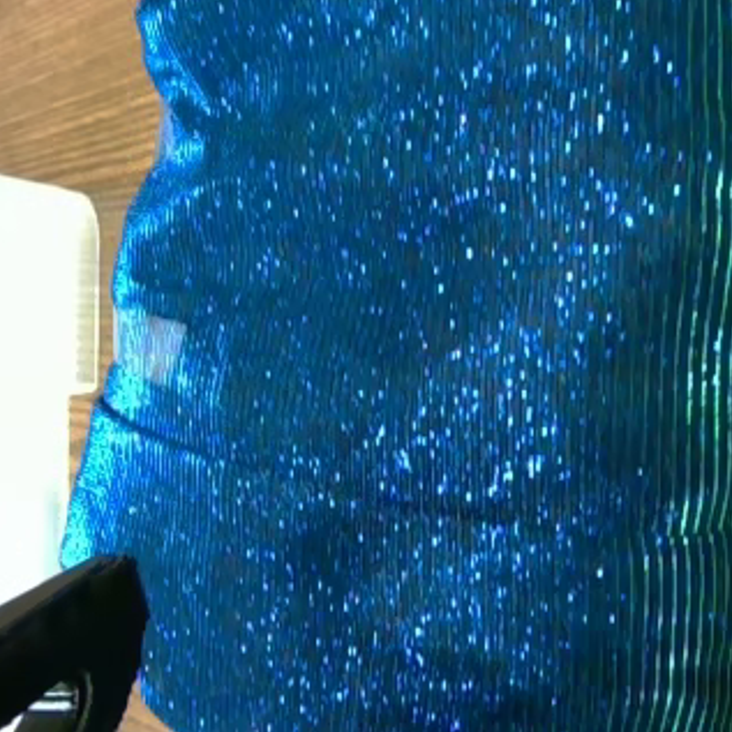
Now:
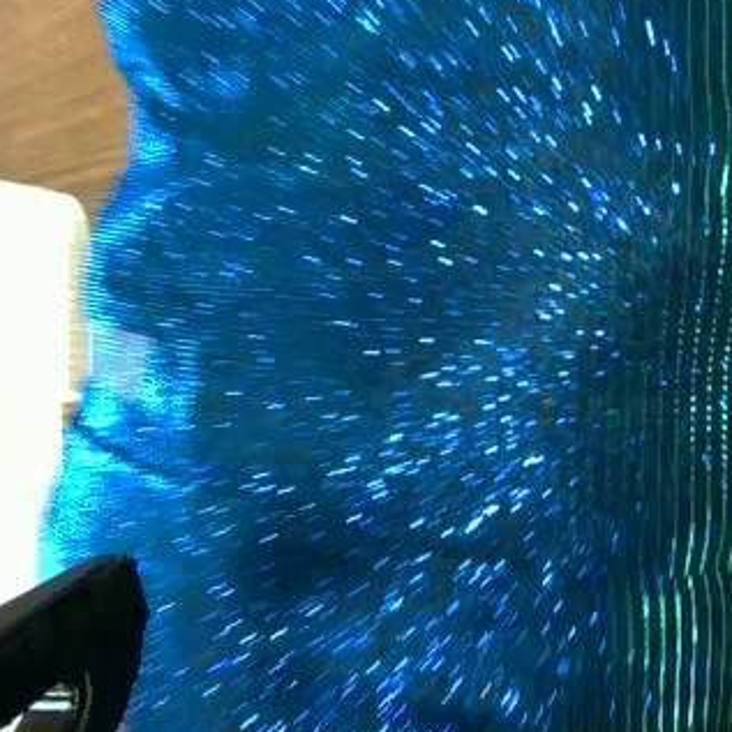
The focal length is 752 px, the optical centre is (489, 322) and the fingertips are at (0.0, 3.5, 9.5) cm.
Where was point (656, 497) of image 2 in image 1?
[656, 464]
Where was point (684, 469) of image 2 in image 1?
[681, 439]
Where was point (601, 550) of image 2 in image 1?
[607, 511]
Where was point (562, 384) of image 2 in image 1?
[574, 363]
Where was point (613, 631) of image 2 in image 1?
[616, 584]
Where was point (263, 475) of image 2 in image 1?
[291, 449]
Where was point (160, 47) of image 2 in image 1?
[197, 55]
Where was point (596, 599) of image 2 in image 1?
[602, 555]
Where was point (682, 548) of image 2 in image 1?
[678, 509]
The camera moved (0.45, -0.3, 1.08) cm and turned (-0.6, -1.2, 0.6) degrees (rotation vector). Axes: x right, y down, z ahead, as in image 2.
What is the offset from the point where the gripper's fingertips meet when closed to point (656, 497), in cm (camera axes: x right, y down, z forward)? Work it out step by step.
In image 1: (656, 464)
Lens distortion: small
Corrected for the turn = (656, 464) rotated by (0.6, 1.2, -0.6) degrees = (674, 455)
Parallax in y = 455 - 497 = -42 px
Pixels from centre = 455 - 322 = 133 px
Depth = (focal length * move down - pixels from centre * move ahead) / parallax = (752 * (-0.3) - 133 * 1.08) / (-42) = (-225.6 - 143.64) / (-42) = -369.24 / (-42) = 8.8 cm
Right of the camera = (x - centre x) * depth / focal length = (656 - 489) * 8.8 / 752 = 2.0 cm
Down from the camera = (y - centre y) * depth / focal length = (497 - 322) * 8.8 / 752 = 2.0 cm
Offset = (right, down, depth) - fingertips = (2.0, 2.0, 8.8) - (0.0, 3.5, 9.5) = (2.0, -1.5, -0.7) cm
If I closed now, would that point be between the fingertips? maybe
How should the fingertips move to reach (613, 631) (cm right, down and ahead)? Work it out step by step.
In image 1: (616, 584)
Lens distortion: small
Corrected for the turn = (616, 584) rotated by (0.6, 1.2, -0.6) degrees = (634, 575)
Parallax in y = 575 - 631 = -56 px
Pixels from centre = 575 - 322 = 253 px
Depth = (focal length * move down - pixels from centre * move ahead) / parallax = (752 * (-0.3) - 253 * 1.08) / (-56) = (-225.6 - 273.24) / (-56) = -498.84 / (-56) = 8.9 cm
Right of the camera = (x - centre x) * depth / focal length = (613 - 489) * 8.9 / 752 = 1.5 cm
Down from the camera = (y - centre y) * depth / focal length = (631 - 322) * 8.9 / 752 = 3.7 cm
Offset = (right, down, depth) - fingertips = (1.5, 3.7, 8.9) - (0.0, 3.5, 9.5) = (1.5, 0.2, -0.6) cm
If I closed now, would that point be between the fingertips? yes
